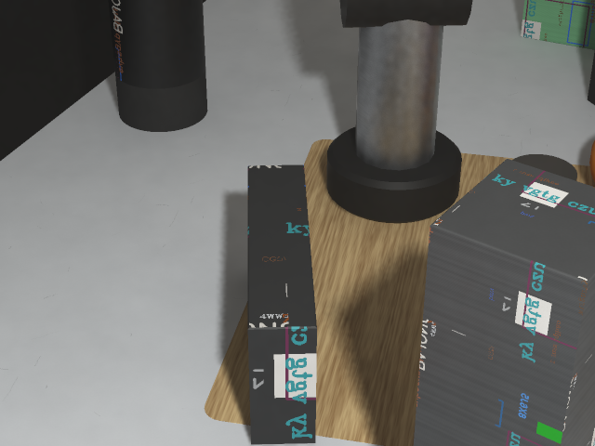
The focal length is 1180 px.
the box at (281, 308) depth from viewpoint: 636 millimeters
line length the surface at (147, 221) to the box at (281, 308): 253 millimeters
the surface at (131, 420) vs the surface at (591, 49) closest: the surface at (131, 420)
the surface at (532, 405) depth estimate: 505 millimeters
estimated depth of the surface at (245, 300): 782 millimeters
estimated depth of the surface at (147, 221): 862 millimeters
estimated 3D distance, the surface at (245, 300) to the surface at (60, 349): 126 millimeters
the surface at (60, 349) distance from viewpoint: 738 millimeters
